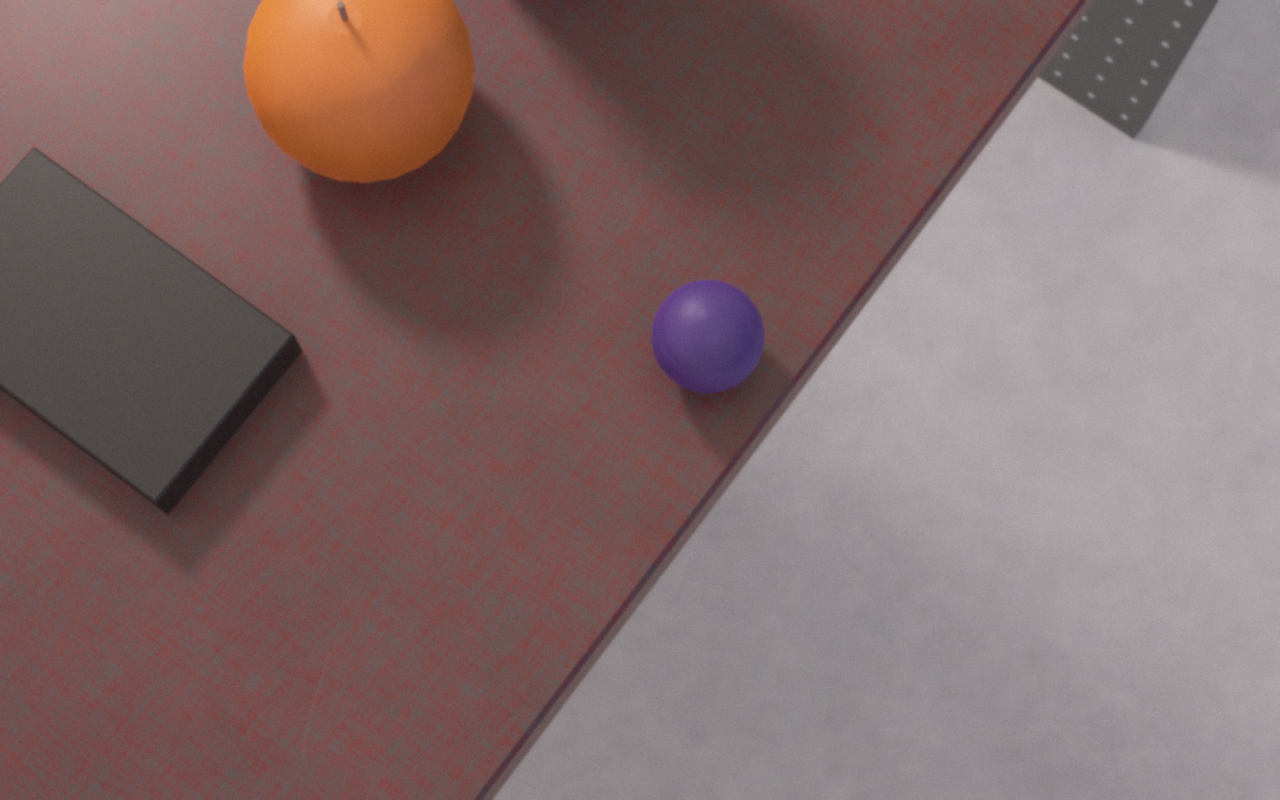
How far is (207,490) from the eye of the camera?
27.33 inches

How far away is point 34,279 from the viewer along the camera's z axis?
695mm

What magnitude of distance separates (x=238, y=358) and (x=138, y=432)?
43mm

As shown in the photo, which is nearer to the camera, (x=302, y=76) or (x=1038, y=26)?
(x=302, y=76)

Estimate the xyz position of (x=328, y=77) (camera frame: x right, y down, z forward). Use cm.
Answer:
(-10.5, -10.9, 66.2)

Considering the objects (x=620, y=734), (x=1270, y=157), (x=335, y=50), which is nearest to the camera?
(x=335, y=50)

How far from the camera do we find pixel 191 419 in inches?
26.80

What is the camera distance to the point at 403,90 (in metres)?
0.667

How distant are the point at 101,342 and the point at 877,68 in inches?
11.92

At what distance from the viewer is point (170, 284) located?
2.279 ft

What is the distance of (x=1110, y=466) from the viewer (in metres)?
1.490

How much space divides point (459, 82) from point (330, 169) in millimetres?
55

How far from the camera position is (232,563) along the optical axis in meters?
0.687

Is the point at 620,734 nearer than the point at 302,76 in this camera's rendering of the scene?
No

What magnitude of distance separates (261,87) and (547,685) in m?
0.229

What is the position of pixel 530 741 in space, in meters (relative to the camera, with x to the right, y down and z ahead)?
(-0.038, 0.119, 0.682)

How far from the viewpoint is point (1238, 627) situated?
1.455 metres
